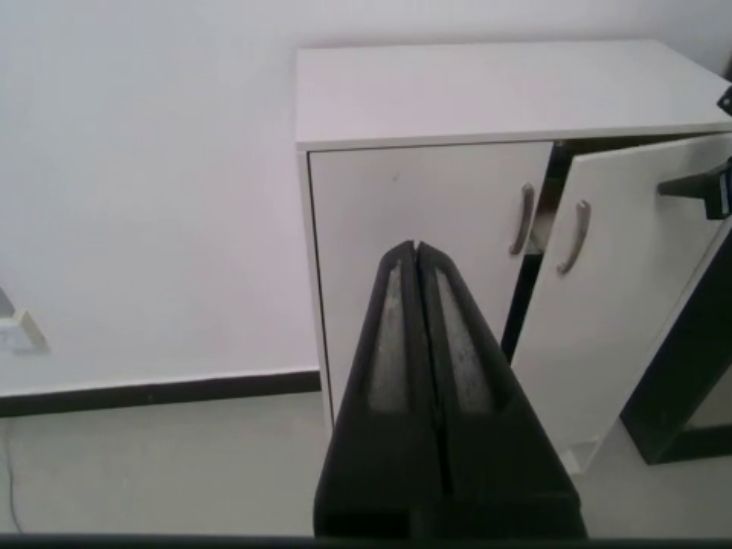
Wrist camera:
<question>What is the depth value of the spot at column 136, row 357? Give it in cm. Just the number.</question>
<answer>104.2</answer>
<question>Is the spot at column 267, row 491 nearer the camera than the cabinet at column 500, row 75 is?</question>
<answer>No</answer>
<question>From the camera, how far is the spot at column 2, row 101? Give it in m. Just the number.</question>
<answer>0.681</answer>
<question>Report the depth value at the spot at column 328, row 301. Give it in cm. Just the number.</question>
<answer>59.5</answer>
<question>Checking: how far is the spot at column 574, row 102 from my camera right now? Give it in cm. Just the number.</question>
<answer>53.3</answer>
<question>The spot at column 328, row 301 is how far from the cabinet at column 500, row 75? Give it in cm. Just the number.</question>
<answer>33.8</answer>
